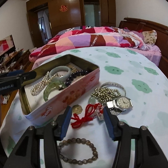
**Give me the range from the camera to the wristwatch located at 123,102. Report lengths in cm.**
About 14.7 cm.

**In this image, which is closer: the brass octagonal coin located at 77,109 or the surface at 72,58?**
The brass octagonal coin located at 77,109.

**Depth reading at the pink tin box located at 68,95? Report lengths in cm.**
About 15.2 cm.

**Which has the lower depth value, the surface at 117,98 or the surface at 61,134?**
The surface at 61,134.

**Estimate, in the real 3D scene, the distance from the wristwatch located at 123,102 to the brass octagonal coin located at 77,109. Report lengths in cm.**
About 10.0 cm.

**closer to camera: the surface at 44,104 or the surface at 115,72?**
The surface at 44,104.

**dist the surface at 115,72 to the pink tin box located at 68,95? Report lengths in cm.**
About 17.1 cm.

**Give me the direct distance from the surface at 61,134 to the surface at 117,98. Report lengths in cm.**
About 13.2 cm.

